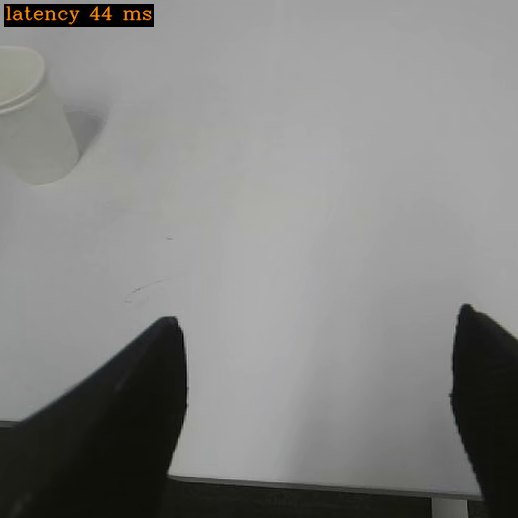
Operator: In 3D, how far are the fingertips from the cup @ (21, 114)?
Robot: 36.3 centimetres.
